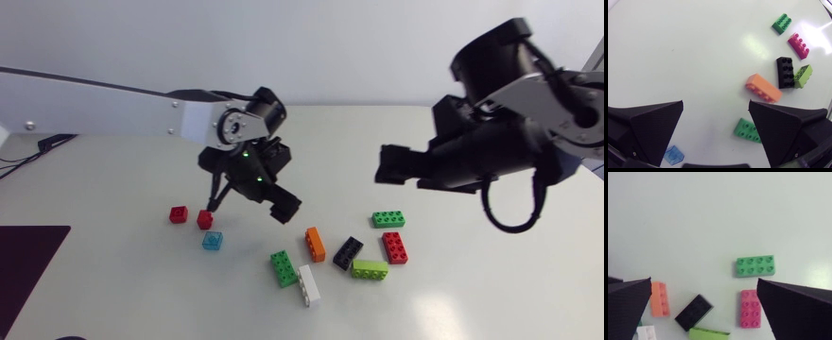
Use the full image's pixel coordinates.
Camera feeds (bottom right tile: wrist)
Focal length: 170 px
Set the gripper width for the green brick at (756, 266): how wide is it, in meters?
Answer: 0.032 metres
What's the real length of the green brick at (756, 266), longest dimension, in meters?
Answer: 0.067 metres
